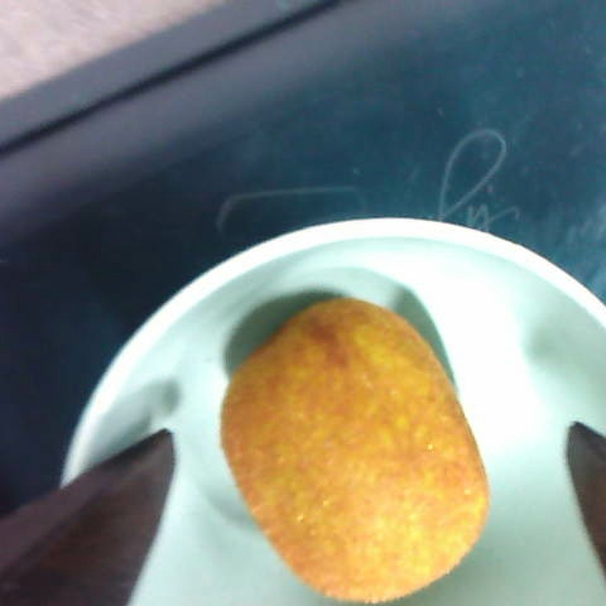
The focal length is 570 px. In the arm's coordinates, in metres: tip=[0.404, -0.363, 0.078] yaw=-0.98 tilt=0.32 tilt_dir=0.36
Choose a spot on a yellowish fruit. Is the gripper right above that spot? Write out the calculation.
Yellowish fruit: at (352, 447)
Where the gripper would land: (377, 441)
Gap right in the image ≈ -0.006 m
Gap up in the image ≈ -0.001 m
Image right, in the arm's axes = (cos(yaw), sin(yaw)) = (cos(-0.98), sin(-0.98)) = (0.557, -0.830)
Image up, in the arm's axes = (-sin(yaw), cos(yaw)) = (0.830, 0.557)
Move = gap right × image right + gap up × image up = -0.006 × (0.557, -0.830) + (-0.001) × (0.830, 0.557) = (-0.004, 0.004) m
New position = tip + move = (0.404, -0.363) + (-0.004, 0.004) = (0.400, -0.359) m
Length of the move = √((-0.004)² + 0.004²) = 0.006 m
Lined up (within 0.02 m)? 0.006 < 0.02, so yes
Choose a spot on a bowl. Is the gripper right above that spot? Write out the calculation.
Bowl: at (553, 366)
Where the gripper would land: (377, 441)
Gap right in the image ≈ 0.048 m
Gap up in the image ≈ 0.011 m
Image right, in the arm's axes = (cos(yaw), sin(yaw)) = (cos(-0.98), sin(-0.98)) = (0.557, -0.830)
Image up, in the arm's axes = (-sin(yaw), cos(yaw)) = (0.830, 0.557)
Move = gap right × image right + gap up × image up = 0.048 × (0.557, -0.830) + 0.011 × (0.830, 0.557) = (0.036, -0.034) m
New position = tip + move = (0.404, -0.363) + (0.036, -0.034) = (0.440, -0.397) m
Length of the move = √(0.036² + (-0.034)²) = 0.050 m
Lined up (within 0.02 m)? 0.050 ≥ 0.02, so no
